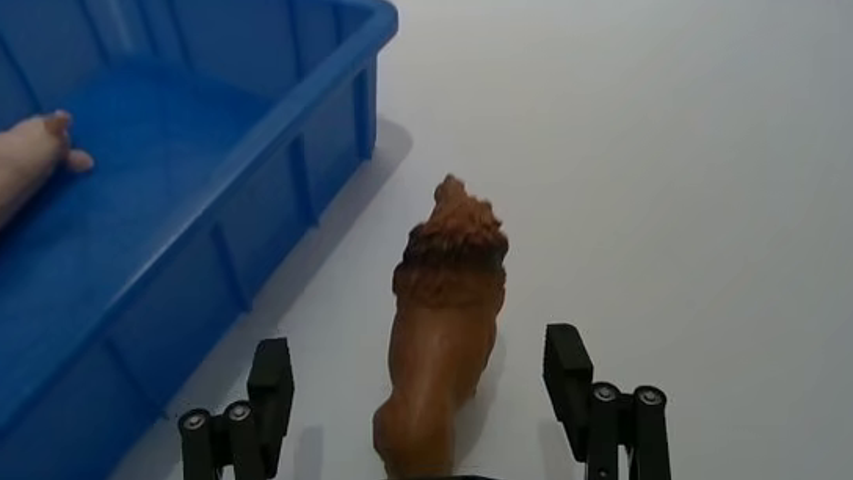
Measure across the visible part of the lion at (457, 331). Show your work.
Real span ≈ 3.1 cm
Endpoints: (394, 323), (495, 336)
Apparent span = sqrt((495 - 394)^2 + (336 - 323)^2) = 102 px
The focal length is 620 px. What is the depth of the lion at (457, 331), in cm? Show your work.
Distance from the camera = focal length * real span / apparent span = 620 * 3.1 / 102 = 18.8 cm
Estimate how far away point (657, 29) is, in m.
0.378
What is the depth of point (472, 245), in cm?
18.2
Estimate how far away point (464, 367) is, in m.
0.174
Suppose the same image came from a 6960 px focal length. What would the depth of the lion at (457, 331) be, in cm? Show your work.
Distance from the camera = focal length * real span / apparent span = 6960 * 3.1 / 102 = 211.5 cm
